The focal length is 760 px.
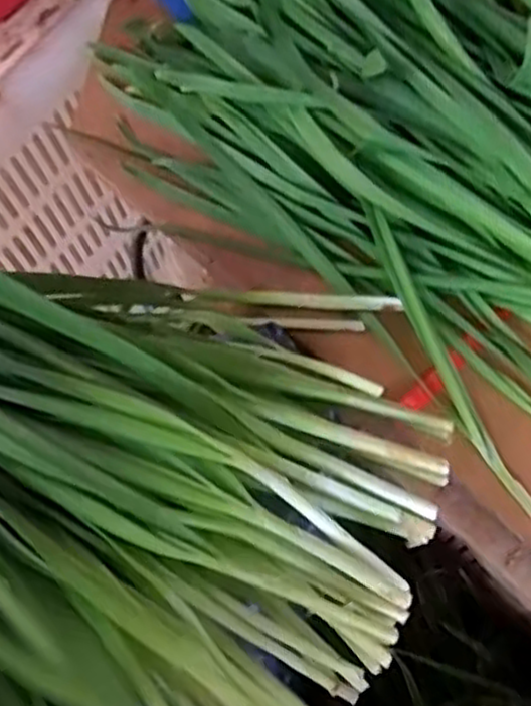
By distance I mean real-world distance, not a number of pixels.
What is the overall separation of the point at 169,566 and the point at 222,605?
0.03 meters

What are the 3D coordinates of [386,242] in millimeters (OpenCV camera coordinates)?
(68, -58, 431)

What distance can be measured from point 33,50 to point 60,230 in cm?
12.1

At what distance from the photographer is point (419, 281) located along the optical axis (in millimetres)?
426

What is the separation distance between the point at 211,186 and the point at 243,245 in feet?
0.14

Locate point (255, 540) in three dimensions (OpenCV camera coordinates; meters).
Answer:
(-0.004, 0.079, 0.307)

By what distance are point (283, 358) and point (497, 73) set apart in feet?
0.67

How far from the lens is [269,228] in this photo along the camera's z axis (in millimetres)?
462

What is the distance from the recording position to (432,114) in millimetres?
429

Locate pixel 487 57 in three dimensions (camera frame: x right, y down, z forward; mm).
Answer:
(126, -162, 453)

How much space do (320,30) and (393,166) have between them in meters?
0.10

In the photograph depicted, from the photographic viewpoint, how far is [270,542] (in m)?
0.31

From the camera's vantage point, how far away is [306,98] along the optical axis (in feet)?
1.49

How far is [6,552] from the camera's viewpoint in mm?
314

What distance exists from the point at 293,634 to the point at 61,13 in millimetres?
451

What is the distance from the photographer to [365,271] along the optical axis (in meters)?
0.44

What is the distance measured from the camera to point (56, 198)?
597mm

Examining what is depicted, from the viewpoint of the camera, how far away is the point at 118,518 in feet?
1.01
